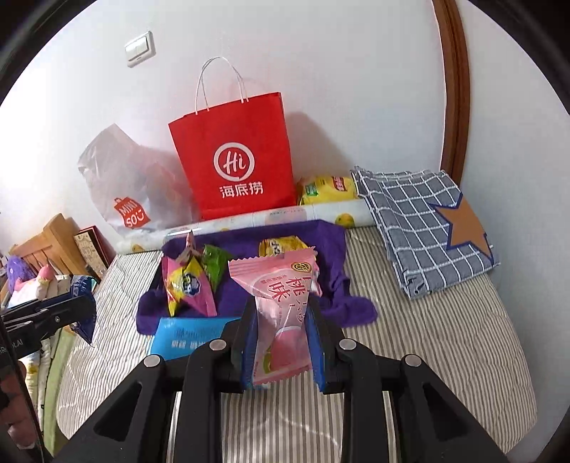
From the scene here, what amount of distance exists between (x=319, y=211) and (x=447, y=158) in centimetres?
44.3

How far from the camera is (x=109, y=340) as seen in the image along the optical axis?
30.1 centimetres

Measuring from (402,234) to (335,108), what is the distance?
33.3 cm

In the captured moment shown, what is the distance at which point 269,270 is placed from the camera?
0.12 meters

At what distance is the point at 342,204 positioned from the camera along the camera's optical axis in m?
0.43

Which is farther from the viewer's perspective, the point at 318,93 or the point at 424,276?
the point at 318,93

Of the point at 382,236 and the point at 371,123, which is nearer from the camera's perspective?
the point at 382,236

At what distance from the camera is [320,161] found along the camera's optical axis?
0.53 meters

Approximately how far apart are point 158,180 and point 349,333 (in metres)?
0.48

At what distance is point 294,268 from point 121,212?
1.716ft

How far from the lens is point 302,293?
10.6 cm

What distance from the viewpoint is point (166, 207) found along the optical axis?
1.476ft

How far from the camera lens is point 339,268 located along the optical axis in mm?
321

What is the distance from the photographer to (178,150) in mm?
381

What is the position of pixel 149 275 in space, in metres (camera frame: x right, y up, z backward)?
(-0.295, -0.063, -0.425)

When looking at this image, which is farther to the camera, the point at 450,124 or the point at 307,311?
the point at 450,124

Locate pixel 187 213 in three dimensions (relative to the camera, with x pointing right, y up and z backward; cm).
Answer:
(-23.0, 8.2, -49.7)

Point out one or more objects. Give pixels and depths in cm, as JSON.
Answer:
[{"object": "pink peach snack packet", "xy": [280, 306], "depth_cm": 10.1}]
